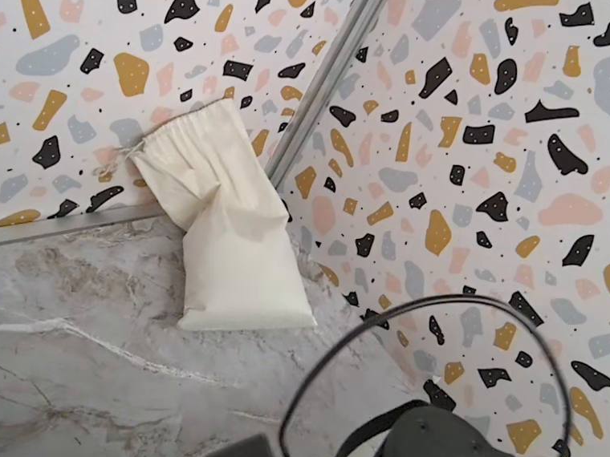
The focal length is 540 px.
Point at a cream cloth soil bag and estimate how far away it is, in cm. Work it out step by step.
Location: (196, 159)
Endpoints: (188, 113), (250, 329)
Size in pixels = sqrt((250 - 188)^2 + (329 - 113)^2) = 225 px
Real size ≈ 27.6 cm
Distance = focal length * real size / size in pixels = 540 * 27.6 / 225 = 66.2 cm
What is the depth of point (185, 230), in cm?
76.2
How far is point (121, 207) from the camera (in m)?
0.74
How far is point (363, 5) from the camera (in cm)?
78.7
